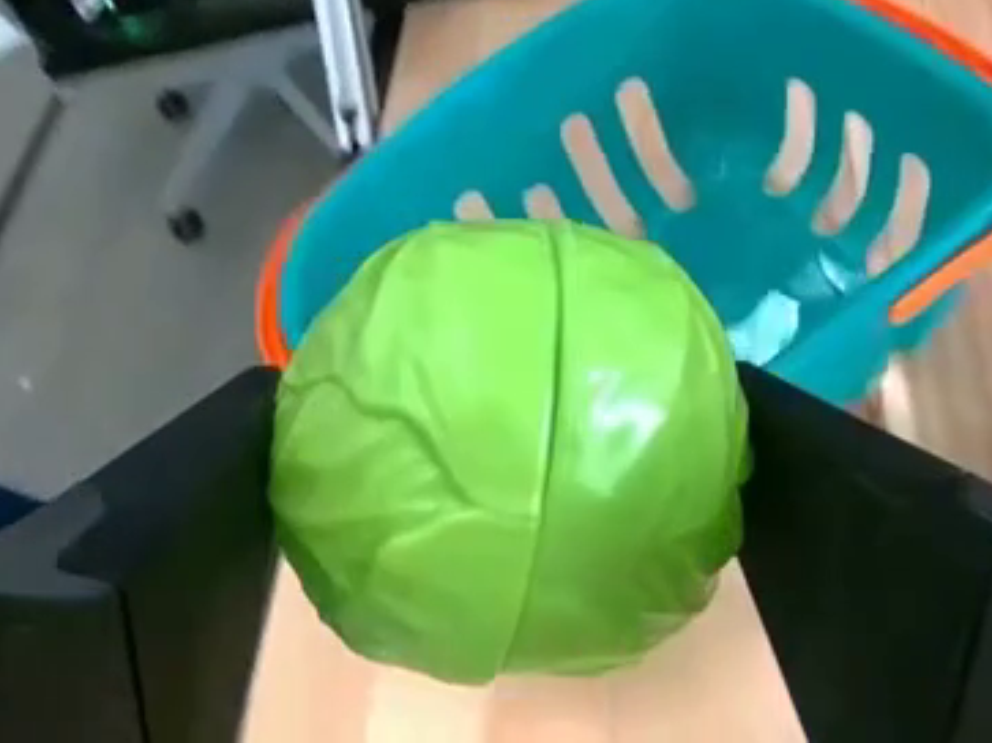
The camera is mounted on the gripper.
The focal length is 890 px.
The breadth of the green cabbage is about 4.9 centimeters.
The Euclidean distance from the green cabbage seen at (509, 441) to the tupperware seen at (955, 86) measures 24.4 centimeters.
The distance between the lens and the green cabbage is 8.2 centimeters.
